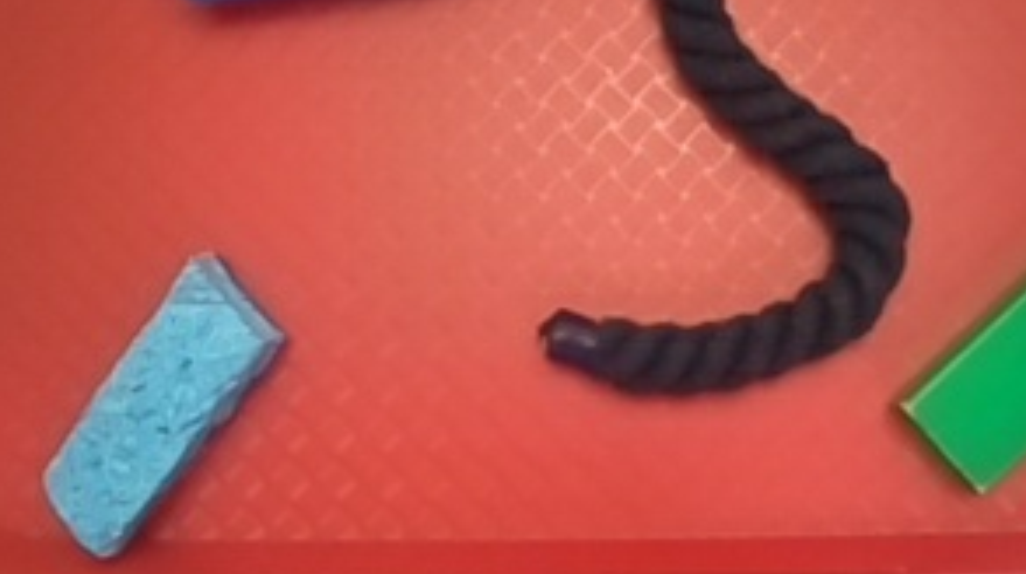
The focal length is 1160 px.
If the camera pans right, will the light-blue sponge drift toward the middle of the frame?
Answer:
no
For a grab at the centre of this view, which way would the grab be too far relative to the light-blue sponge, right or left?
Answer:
right
